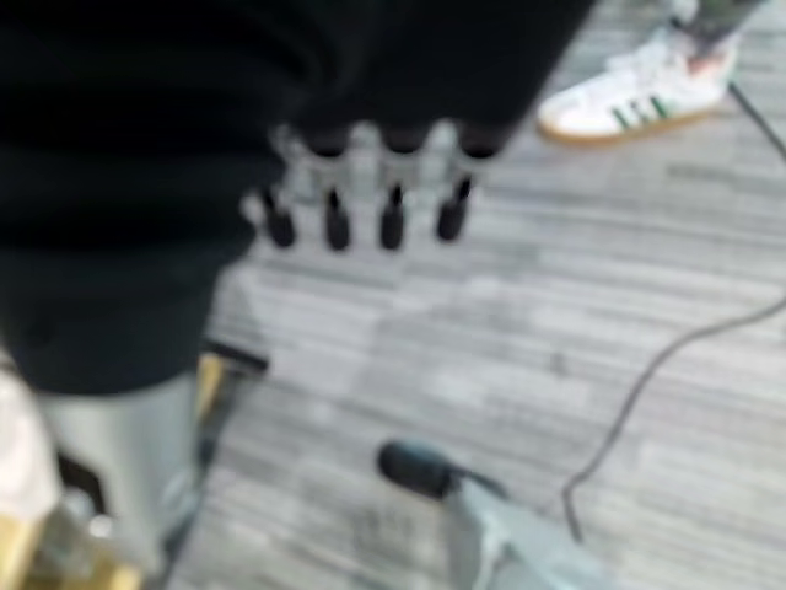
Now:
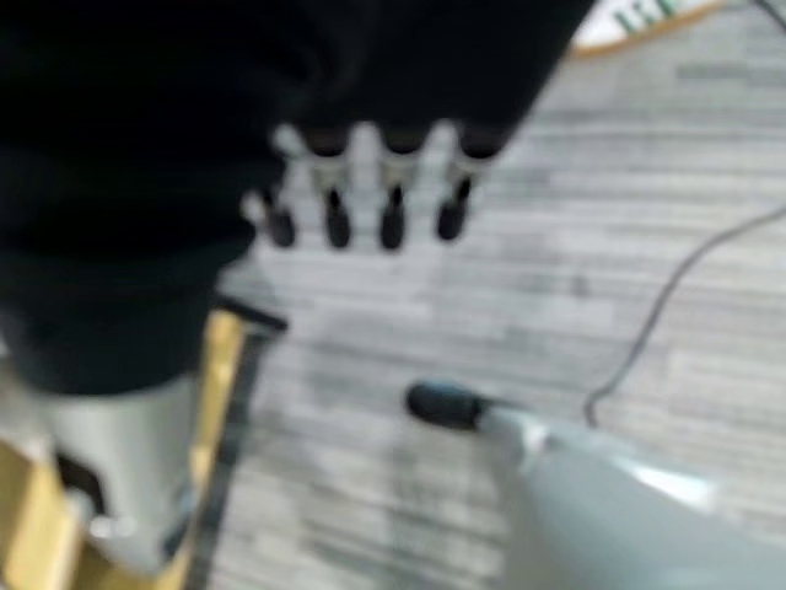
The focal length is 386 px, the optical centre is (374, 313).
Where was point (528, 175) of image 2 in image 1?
[519, 249]
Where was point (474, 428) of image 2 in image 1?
[442, 500]
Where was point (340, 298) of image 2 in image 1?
[325, 344]
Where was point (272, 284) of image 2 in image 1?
[259, 322]
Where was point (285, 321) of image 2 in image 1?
[266, 361]
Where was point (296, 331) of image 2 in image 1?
[276, 372]
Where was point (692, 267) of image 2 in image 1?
[668, 359]
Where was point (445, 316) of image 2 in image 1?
[425, 376]
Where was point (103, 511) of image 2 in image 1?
on the gripper
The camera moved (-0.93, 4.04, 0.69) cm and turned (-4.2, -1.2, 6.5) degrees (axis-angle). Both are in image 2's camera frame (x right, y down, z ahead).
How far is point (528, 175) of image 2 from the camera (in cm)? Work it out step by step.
Same point in image 1: (519, 249)
Lens distortion: small
With the camera's turn undone = (519, 249) rotated by (4.2, 1.2, -6.5) degrees = (521, 202)
Parallax in y = 202 - 175 = 27 px
Pixels from centre = 202 - 313 = -111 px
Depth = (focal length * move down - pixels from centre * move ahead) / parallax = (386 * 4.04 - (-111) * 0.69) / 27 = (1559.44 - (-76.59)) / 27 = 1636.03 / 27 = 60.6 cm
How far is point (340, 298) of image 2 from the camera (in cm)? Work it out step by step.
Same point in image 1: (325, 344)
Lens distortion: small
With the camera's turn undone = (325, 344) rotated by (4.2, 1.2, -6.5) degrees = (336, 321)
Parallax in y = 321 - 298 = 23 px
Pixels from centre = 321 - 313 = 8 px
Depth = (focal length * move down - pixels from centre * move ahead) / parallax = (386 * 4.04 - 8 * 0.69) / 23 = (1559.44 - 5.52) / 23 = 1553.92 / 23 = 67.6 cm
